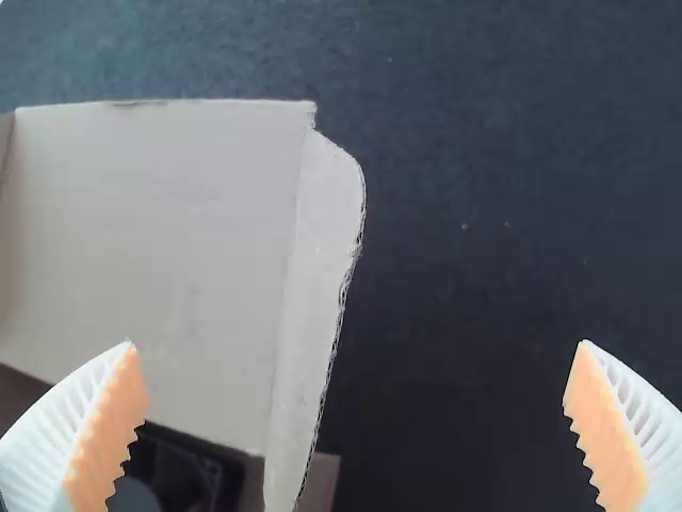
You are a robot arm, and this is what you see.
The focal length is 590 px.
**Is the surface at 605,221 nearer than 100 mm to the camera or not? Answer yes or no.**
no

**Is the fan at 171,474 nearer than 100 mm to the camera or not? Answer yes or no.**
no

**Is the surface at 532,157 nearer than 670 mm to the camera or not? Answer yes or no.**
yes

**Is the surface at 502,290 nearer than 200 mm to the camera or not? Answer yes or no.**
no

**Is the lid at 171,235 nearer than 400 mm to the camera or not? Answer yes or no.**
yes

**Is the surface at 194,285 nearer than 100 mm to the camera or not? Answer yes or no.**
no

